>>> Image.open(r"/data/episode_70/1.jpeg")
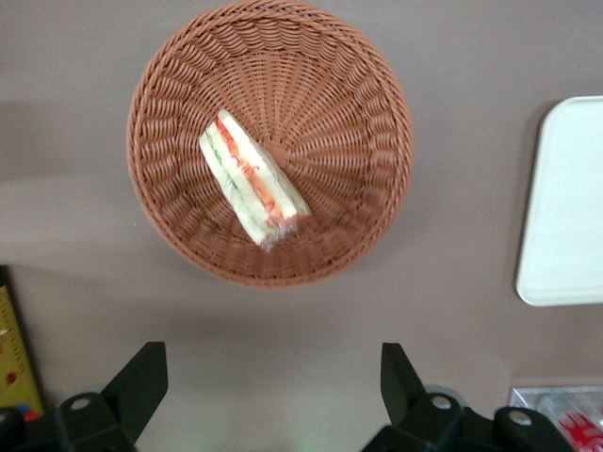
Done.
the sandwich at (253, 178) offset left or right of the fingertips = Left by 1.3 inches
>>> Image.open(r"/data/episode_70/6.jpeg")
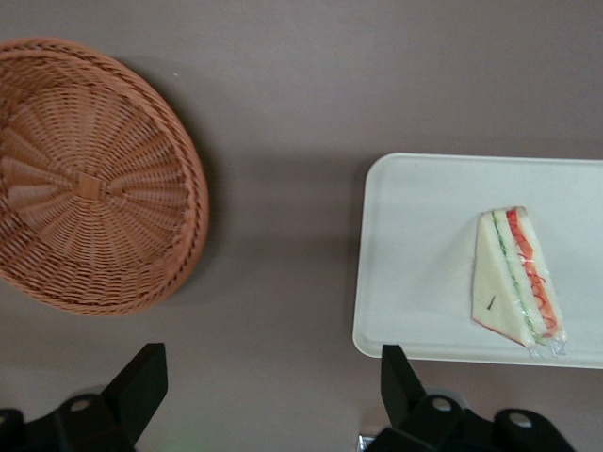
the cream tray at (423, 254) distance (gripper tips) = 12.5 inches
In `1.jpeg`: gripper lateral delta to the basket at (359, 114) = Right by 3.0 inches
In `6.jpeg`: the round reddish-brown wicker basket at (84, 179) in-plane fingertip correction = Left by 9.3 inches, up by 2.7 inches
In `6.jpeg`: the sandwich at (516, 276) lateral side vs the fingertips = Right
